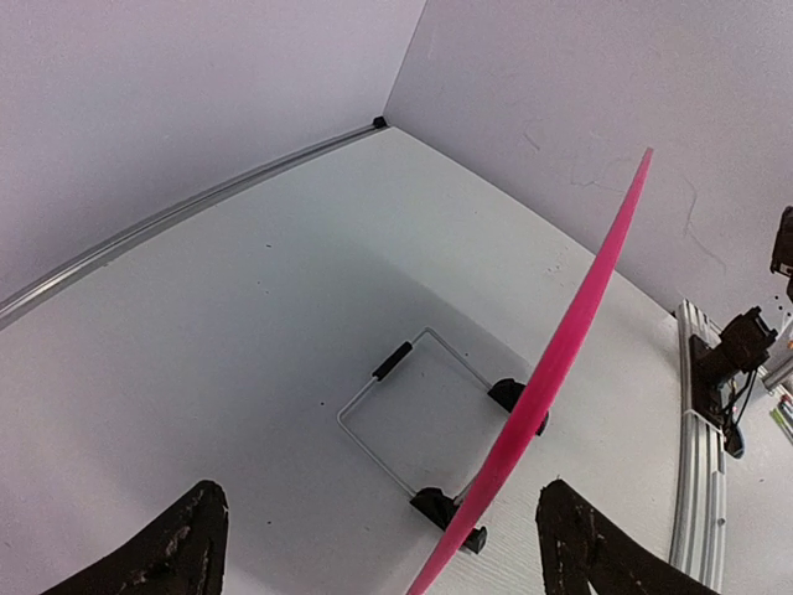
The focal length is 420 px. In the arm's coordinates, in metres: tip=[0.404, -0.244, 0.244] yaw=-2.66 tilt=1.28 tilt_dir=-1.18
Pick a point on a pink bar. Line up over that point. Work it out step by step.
Pink bar: pixel (522, 427)
Going straight down, the gripper lands at: (290, 590)
Gap right in the picture ≈ 0.023 m
Gap up in the picture ≈ 0.009 m
Picture right, in the arm's axes = (cos(yaw), sin(yaw)) = (cos(-2.66), sin(-2.66)) = (-0.886, -0.463)
Picture up, in the arm's axes = (-sin(yaw), cos(yaw)) = (0.463, -0.886)
Move = gap right · picture right + gap up · picture up = 0.023 · (-0.886, -0.463) + 0.009 · (0.463, -0.886) = (-0.016, -0.019) m
Goal = tip + move = (0.404, -0.244) + (-0.016, -0.019) = (0.388, -0.263) m
Distance to move = √((-0.016)² + (-0.019)²) = 0.025 m
Lined up already (within 0.02 m)? 0.025 ≥ 0.02, so no
